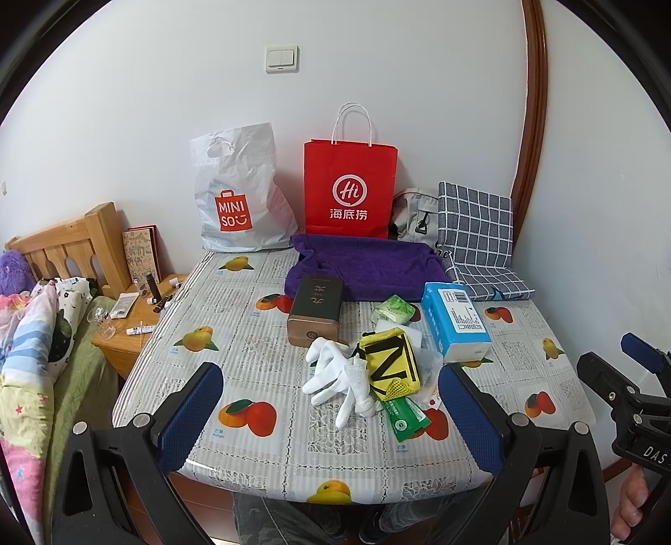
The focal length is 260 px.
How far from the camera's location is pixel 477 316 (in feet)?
1.366

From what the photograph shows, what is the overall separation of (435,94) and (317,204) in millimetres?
492

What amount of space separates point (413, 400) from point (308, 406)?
0.156m

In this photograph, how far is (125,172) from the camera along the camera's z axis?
2.027 ft

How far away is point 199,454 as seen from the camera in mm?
259

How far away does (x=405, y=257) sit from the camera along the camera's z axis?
2.145 ft

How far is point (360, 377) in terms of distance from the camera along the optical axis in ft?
1.047

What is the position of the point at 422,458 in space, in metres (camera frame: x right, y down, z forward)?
(0.121, 0.222, 0.275)

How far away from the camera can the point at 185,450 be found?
0.220 feet

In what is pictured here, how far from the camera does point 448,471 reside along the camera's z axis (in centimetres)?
25.6

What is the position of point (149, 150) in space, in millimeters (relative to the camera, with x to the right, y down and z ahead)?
(-596, -462, 590)

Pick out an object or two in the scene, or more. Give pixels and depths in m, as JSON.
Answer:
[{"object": "purple towel", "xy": [369, 264], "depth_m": 0.622}, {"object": "yellow pouch", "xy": [392, 365], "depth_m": 0.359}]

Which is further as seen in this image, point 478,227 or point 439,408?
point 478,227

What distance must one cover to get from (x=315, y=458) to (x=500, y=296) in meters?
0.544

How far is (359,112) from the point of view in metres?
0.586

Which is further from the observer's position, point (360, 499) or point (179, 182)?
point (179, 182)

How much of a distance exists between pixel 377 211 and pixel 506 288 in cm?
39.2

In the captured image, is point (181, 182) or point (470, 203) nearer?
point (470, 203)
